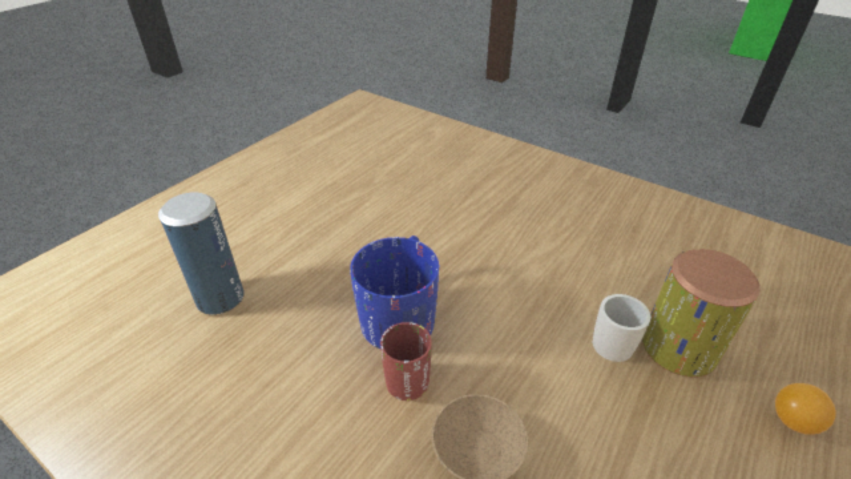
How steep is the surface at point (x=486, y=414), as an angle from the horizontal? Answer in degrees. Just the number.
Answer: 45
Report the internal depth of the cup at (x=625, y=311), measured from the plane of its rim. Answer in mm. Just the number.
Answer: 49
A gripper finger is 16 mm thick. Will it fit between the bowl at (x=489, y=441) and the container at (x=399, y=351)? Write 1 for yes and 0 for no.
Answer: 1
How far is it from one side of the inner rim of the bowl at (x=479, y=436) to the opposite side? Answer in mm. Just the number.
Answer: 78
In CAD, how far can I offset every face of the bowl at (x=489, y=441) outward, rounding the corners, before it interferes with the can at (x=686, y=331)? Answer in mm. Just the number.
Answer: 167
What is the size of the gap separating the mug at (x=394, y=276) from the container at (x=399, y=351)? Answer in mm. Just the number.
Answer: 11
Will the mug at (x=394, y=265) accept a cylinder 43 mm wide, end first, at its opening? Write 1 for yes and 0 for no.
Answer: 1
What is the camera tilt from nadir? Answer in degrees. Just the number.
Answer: 50
